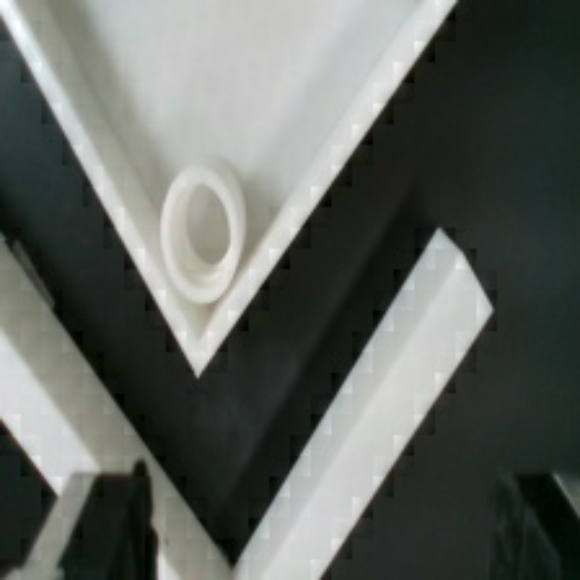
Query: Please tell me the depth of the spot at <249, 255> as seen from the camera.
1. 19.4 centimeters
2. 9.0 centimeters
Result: 1. 19.4 centimeters
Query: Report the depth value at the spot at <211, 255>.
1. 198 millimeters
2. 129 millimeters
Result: 1. 198 millimeters
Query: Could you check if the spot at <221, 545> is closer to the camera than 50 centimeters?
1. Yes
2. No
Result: 1. Yes
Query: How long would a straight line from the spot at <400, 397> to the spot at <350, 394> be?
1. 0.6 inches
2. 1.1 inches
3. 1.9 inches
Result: 2. 1.1 inches
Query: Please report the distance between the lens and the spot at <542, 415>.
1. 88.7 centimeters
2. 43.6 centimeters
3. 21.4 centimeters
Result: 3. 21.4 centimeters
